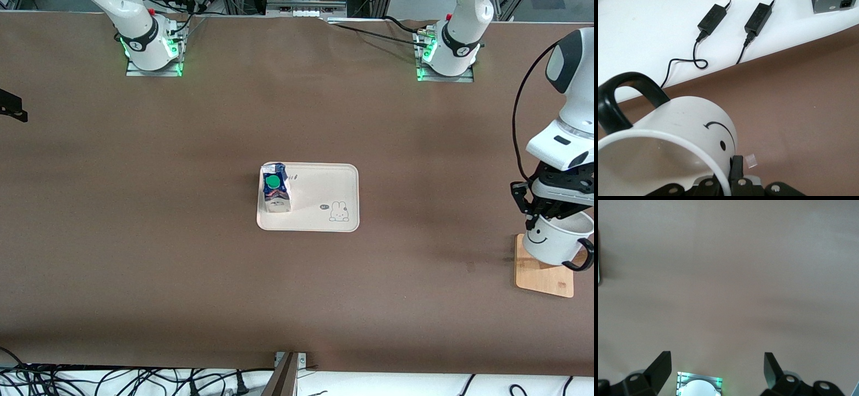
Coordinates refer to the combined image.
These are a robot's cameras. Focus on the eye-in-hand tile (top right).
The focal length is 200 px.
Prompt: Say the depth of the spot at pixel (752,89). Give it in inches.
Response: 22.9 in

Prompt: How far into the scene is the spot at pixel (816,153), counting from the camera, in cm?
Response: 48.0 cm

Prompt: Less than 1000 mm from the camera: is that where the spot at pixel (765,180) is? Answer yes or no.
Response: yes

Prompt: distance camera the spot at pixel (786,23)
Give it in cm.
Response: 63.0 cm

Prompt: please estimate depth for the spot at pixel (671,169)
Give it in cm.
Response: 20.4 cm

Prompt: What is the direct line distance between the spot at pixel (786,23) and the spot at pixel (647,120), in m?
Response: 0.609 m

